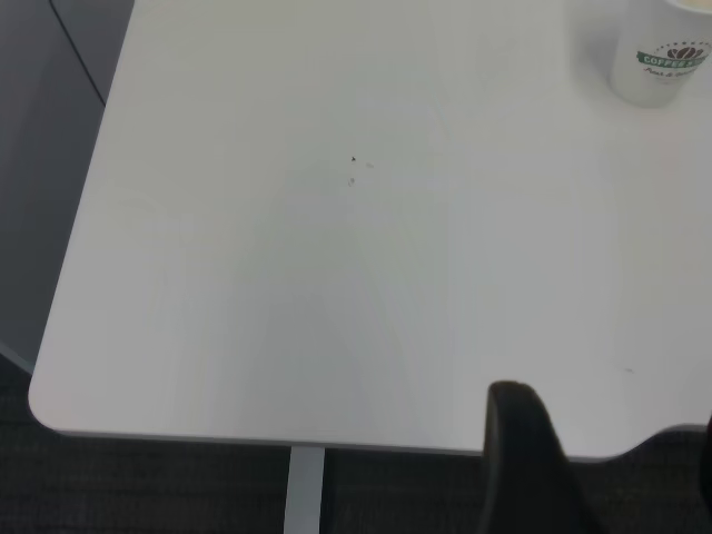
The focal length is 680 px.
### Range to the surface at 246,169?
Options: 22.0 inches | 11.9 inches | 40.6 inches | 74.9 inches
22.0 inches

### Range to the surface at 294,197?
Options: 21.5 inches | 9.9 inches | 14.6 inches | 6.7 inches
21.5 inches

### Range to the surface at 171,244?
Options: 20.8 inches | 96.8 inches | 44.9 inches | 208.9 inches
20.8 inches

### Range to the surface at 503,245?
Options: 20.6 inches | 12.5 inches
20.6 inches

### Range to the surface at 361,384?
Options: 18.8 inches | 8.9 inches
18.8 inches

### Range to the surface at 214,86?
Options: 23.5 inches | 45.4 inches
23.5 inches

